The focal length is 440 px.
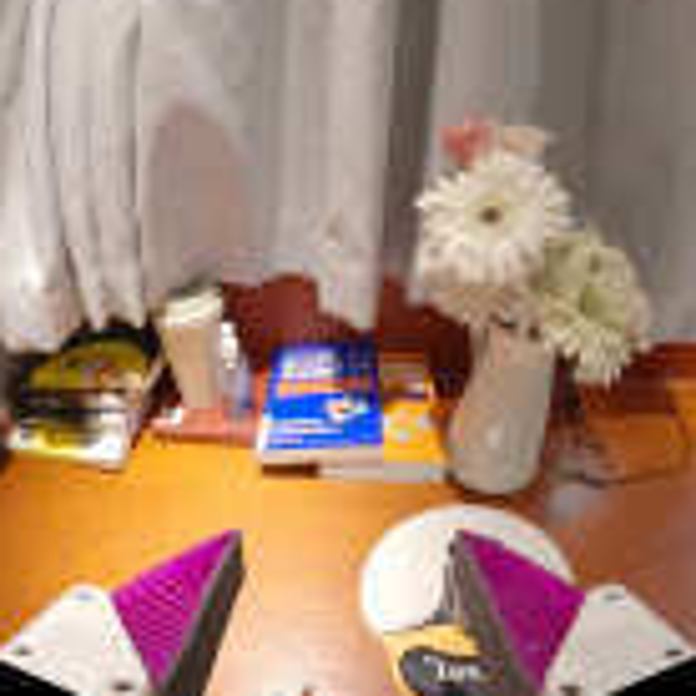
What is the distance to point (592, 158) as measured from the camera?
48.2 cm

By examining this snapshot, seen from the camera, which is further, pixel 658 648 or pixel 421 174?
pixel 421 174

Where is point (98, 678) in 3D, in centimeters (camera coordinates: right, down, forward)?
(-5.1, 6.6, 5.8)

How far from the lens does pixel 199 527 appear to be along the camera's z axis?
1.468ft

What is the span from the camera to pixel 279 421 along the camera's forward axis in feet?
1.73

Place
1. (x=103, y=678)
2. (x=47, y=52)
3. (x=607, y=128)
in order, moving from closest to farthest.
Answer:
(x=103, y=678) → (x=47, y=52) → (x=607, y=128)

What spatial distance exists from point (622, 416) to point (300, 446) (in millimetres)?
512

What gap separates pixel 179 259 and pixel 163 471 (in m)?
0.26

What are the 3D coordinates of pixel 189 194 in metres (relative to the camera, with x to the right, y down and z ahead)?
(-0.166, -0.163, 0.423)

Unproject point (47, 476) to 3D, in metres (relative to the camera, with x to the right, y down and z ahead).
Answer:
(-0.411, 0.171, 0.481)

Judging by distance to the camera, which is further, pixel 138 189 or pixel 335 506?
pixel 335 506

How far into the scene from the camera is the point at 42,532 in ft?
1.34

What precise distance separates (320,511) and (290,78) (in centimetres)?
50.6

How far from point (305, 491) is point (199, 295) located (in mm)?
263

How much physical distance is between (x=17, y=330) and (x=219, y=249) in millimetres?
258

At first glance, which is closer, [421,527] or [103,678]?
[103,678]

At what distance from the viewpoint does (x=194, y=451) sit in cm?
54.2

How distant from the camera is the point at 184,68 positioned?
324mm

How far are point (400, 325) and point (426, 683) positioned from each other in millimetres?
479

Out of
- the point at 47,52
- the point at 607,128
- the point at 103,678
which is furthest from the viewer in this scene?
the point at 607,128

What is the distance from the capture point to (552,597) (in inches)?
3.80

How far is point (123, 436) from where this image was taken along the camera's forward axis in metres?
0.52

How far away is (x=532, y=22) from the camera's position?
0.33m
